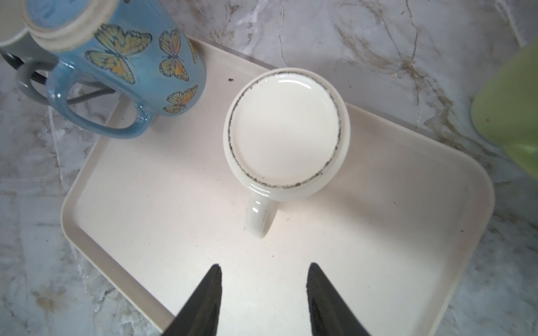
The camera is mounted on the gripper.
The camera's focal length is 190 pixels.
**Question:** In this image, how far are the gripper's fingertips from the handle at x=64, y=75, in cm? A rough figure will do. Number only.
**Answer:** 20

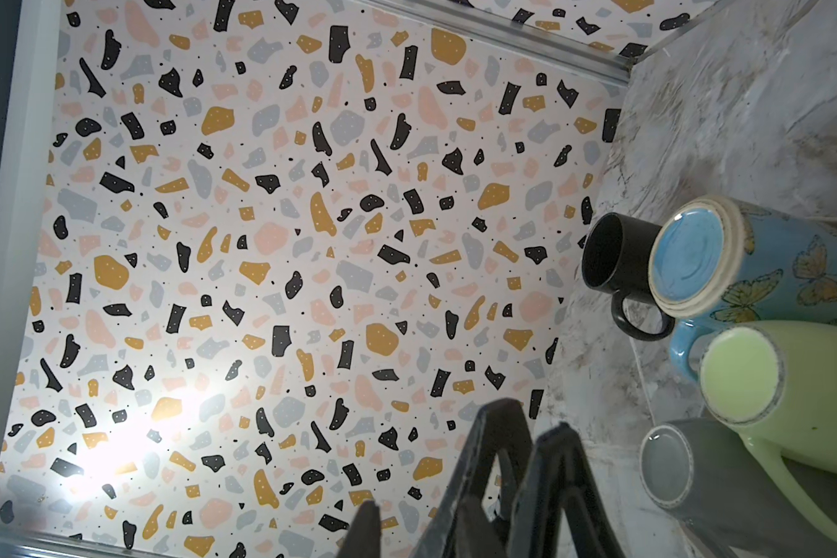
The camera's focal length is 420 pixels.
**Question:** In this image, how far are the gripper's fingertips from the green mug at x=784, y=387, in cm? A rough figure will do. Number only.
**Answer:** 23

